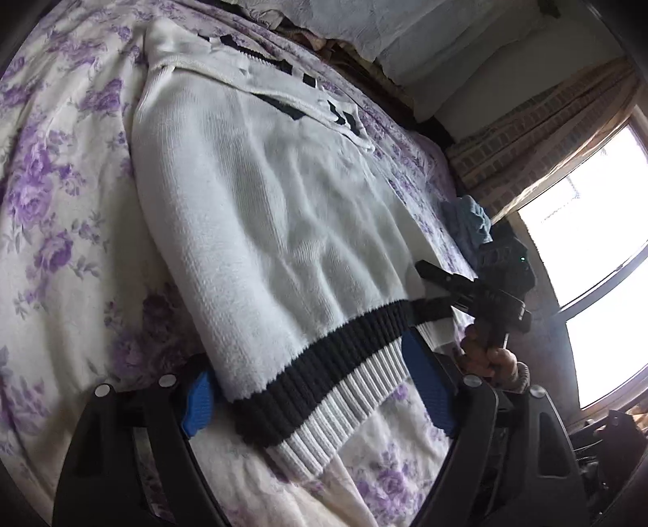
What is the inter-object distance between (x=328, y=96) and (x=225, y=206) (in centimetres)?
37.3

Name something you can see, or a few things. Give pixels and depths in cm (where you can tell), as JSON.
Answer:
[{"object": "bedspread", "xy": [53, 227]}, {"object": "small blue cloth", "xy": [470, 219], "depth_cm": 52.7}, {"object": "black ribbed band", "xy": [344, 357]}, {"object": "white knit sweater", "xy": [259, 227], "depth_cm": 13.8}]

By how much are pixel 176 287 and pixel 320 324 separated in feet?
0.251

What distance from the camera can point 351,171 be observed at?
0.869 ft

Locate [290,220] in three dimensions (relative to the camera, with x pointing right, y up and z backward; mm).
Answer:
(-19, 30, -157)

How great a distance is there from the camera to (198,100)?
0.484ft

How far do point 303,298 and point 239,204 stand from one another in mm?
65

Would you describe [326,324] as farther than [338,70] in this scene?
No

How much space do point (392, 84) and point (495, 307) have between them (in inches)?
33.02

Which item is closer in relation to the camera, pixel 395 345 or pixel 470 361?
pixel 395 345

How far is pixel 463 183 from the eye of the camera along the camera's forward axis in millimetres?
762

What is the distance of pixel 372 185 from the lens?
29.0 cm

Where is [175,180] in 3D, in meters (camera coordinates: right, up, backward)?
(-0.073, 0.043, -0.105)

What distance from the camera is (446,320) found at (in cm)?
24.7

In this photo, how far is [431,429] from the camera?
0.539 ft

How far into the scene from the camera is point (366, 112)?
0.485 metres

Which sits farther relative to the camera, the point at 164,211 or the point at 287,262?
the point at 287,262

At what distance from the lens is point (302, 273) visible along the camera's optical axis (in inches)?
5.61
